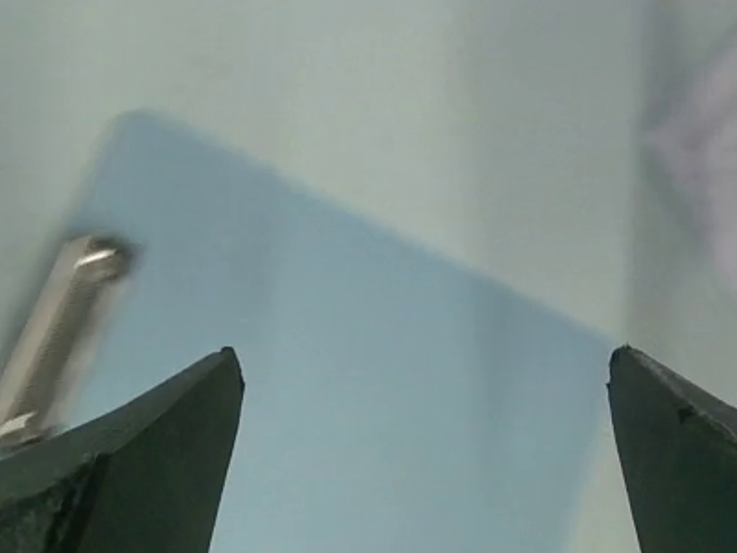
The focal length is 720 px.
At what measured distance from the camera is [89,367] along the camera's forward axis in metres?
0.318

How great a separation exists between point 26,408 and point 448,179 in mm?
230

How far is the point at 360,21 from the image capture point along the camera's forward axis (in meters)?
0.371

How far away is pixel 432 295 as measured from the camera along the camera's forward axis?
0.388m

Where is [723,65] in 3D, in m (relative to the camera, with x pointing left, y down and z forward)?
(-0.247, -0.147, 0.481)

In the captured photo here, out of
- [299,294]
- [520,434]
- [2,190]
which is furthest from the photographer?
[520,434]

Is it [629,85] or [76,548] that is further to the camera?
[629,85]

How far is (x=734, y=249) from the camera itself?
0.486 m

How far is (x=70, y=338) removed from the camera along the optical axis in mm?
315

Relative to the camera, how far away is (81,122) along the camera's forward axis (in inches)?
12.55

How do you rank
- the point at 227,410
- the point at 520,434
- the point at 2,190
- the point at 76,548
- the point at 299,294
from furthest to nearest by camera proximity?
the point at 520,434 → the point at 299,294 → the point at 2,190 → the point at 227,410 → the point at 76,548

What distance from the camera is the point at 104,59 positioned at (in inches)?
12.71

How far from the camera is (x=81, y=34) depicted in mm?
319

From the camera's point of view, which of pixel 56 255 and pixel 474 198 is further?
pixel 474 198

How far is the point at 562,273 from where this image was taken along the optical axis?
0.424 metres

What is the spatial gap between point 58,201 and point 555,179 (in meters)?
0.266

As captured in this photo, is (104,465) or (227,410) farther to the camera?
(227,410)

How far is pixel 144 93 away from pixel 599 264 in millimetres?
275

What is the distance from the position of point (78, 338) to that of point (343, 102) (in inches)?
6.58

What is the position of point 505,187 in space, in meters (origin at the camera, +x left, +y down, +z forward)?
(-0.079, -0.051, 0.408)

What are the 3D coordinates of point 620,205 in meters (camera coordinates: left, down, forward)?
(-0.159, -0.045, 0.443)

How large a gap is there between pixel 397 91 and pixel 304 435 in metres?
0.183

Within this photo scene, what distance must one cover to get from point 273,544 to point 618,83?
13.19 inches
